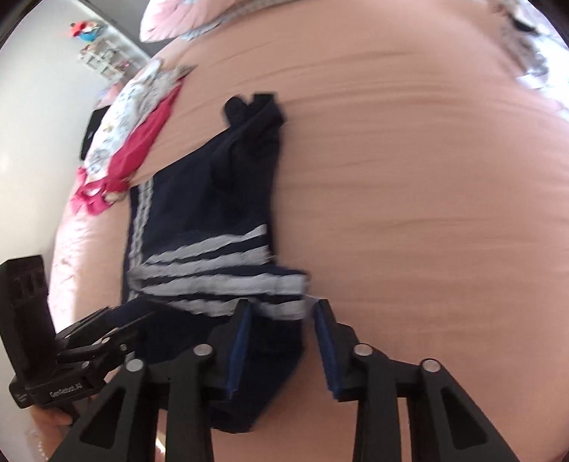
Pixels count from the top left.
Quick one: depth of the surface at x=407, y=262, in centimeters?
~13.5 cm
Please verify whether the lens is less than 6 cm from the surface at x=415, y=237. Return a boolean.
False
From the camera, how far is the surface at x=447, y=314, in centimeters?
~11.3 cm
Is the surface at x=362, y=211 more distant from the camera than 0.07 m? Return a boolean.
True
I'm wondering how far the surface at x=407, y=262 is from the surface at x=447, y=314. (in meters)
~0.045 m
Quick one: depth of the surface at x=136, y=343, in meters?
~0.133 m
